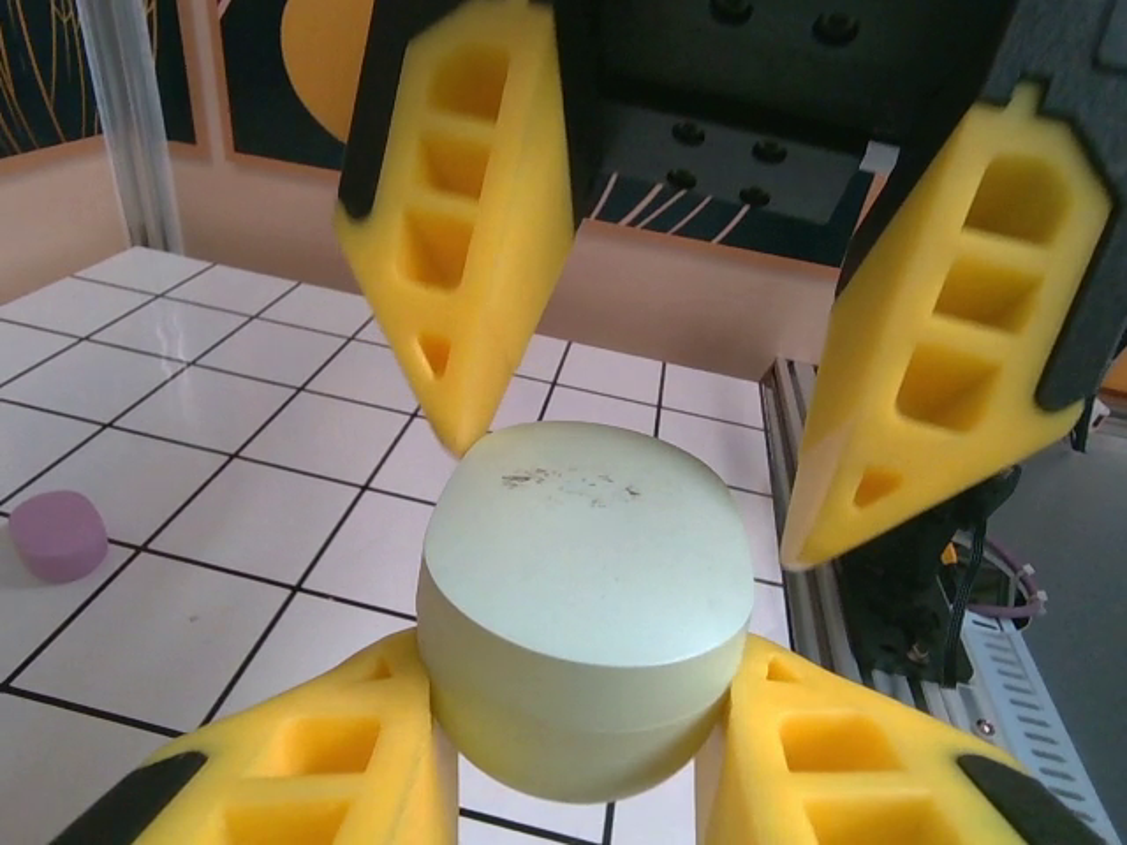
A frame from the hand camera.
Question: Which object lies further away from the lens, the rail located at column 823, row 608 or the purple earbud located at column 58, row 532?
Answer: the rail

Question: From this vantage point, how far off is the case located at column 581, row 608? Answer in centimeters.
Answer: approx. 7.2 cm

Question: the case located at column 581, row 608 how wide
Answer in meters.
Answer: approx. 0.035 m

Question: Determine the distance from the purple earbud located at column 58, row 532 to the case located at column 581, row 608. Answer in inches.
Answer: approx. 16.9 in

